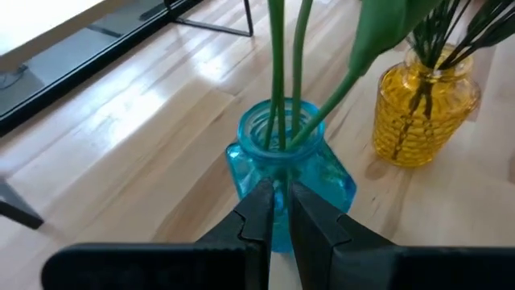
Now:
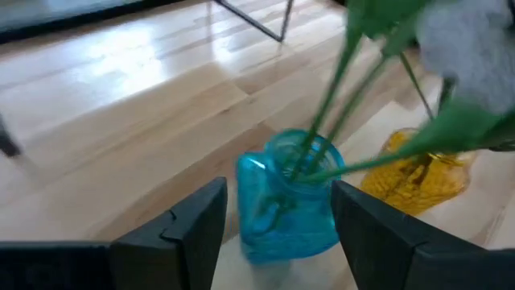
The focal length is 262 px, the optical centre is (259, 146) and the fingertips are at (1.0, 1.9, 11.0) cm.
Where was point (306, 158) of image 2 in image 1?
[285, 125]
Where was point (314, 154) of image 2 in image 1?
[288, 116]
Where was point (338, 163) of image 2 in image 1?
[313, 113]
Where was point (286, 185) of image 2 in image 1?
[278, 157]
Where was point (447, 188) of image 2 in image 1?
[456, 108]
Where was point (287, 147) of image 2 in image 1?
[262, 121]
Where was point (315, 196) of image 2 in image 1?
[309, 152]
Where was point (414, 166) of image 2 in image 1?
[416, 99]
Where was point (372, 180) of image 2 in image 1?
[380, 130]
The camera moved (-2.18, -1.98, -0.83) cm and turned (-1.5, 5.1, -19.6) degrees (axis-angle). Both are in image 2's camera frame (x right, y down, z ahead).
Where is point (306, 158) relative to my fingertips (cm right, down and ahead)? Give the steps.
Same point in image 1: (285, 125)
Lens distortion: small
Corrected for the turn = (285, 125) rotated by (1.5, -5.1, 19.6) degrees = (269, 124)
Disparity in x = 269 - 306 = -37 px
Pixels from centre = 269 - 259 = 10 px
Depth = (focal length * move right - pixels from centre * move ahead) / disparity = (262 * (-2.18) - 10 * (-0.83)) / (-37) = (-571.16 - (-8.3)) / (-37) = -562.86 / (-37) = 15.2 cm
Right of the camera = (x - centre x) * depth / focal length = (306 - 259) * 15.2 / 262 = 2.7 cm
Down from the camera = (y - centre y) * depth / focal length = (158 - 146) * 15.2 / 262 = 0.7 cm
From the fingertips = (right, down, depth) - fingertips = (2.7, 0.7, 15.2) - (1.0, 1.9, 11.0) = (1.7, -1.2, 4.2) cm
If I closed now, would that point be between the fingertips? no
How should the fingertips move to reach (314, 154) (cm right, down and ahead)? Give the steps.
Same point in image 1: (288, 116)
Lens distortion: small
Corrected for the turn = (288, 116) rotated by (1.5, -5.1, 19.6) degrees = (275, 117)
Disparity in x = 275 - 314 = -39 px
Pixels from centre = 275 - 259 = 16 px
Depth = (focal length * move right - pixels from centre * move ahead) / disparity = (262 * (-2.18) - 16 * (-0.83)) / (-39) = (-571.16 - (-13.28)) / (-39) = -557.88 / (-39) = 14.3 cm
Right of the camera = (x - centre x) * depth / focal length = (314 - 259) * 14.3 / 262 = 3.0 cm
Down from the camera = (y - centre y) * depth / focal length = (154 - 146) * 14.3 / 262 = 0.4 cm
From the fingertips = (right, down, depth) - fingertips = (3.0, 0.4, 14.3) - (1.0, 1.9, 11.0) = (2.0, -1.5, 3.3) cm
If I closed now, would that point be between the fingertips? no
